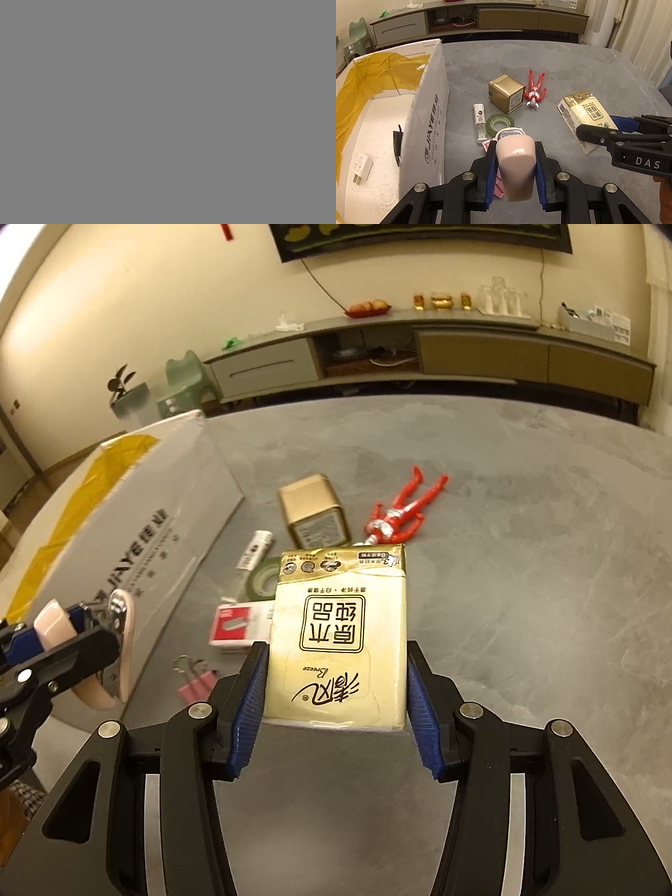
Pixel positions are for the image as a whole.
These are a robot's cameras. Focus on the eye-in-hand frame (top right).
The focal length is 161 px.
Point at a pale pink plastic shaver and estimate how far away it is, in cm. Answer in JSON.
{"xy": [515, 166], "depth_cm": 9.1}
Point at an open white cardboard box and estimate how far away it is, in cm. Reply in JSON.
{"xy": [431, 120], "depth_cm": 18.4}
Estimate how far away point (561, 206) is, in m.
0.07
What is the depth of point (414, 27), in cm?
115.5
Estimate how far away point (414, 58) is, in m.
0.26
